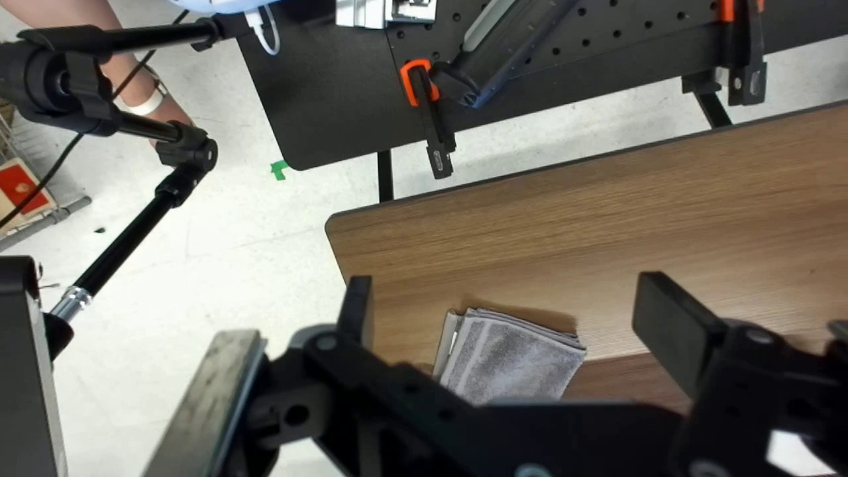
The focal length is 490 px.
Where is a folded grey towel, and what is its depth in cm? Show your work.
Position in the image: (512, 358)
Endpoints: (439, 346), (569, 379)
Apparent size = √((569 - 439)² + (379 - 346)²) = 134 px
Real size ≈ 18.3 cm
Depth = focal length · real size / apparent size = 490 · 18.3 / 134 = 66.9 cm
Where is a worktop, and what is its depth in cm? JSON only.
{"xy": [597, 232], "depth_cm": 58.8}
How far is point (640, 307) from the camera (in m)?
0.159
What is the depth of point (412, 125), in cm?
48.2
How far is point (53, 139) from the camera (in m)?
1.347
